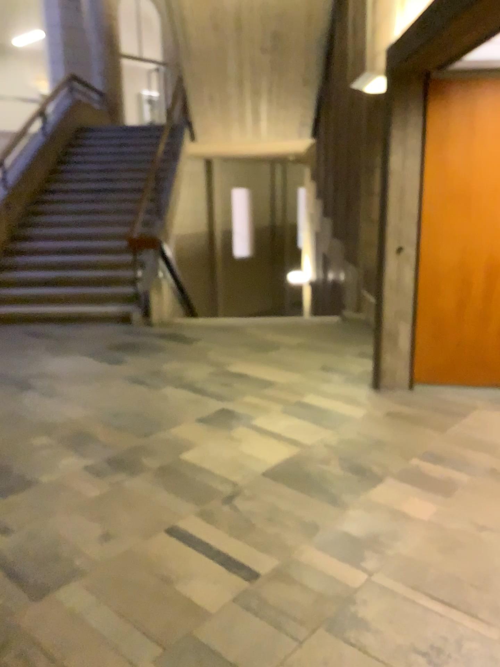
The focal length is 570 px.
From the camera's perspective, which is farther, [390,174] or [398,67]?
[390,174]

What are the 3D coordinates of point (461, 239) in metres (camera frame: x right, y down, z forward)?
(1.37, -0.56, 3.67)

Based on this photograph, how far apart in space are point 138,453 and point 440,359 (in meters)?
2.14

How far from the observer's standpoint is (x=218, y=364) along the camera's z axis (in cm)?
462

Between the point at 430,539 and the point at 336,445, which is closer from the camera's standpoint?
the point at 430,539

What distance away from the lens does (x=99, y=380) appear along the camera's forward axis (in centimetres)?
423

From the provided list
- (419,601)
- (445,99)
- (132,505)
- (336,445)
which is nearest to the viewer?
(419,601)

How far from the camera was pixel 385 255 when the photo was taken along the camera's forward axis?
3801 mm

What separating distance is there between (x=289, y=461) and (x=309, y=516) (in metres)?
0.51

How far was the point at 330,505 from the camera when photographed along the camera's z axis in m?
2.53

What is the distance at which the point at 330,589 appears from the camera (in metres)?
2.01

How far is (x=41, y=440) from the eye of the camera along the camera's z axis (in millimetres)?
3238

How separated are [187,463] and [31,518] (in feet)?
2.61

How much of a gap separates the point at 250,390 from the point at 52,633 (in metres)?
2.33

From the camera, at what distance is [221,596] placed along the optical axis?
1.98m

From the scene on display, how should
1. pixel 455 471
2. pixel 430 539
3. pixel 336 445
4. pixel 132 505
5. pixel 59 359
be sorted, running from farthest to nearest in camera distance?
pixel 59 359 > pixel 336 445 > pixel 455 471 > pixel 132 505 > pixel 430 539

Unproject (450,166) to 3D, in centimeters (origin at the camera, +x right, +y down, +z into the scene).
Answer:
(127, -101, 358)

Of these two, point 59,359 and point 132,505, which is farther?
point 59,359

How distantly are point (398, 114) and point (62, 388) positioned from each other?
9.65 ft

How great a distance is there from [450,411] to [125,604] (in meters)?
2.40

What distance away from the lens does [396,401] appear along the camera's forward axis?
3756 mm

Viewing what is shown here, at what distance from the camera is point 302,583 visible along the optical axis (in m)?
2.04

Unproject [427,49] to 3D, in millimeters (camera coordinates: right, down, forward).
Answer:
(904, -1403, 2873)
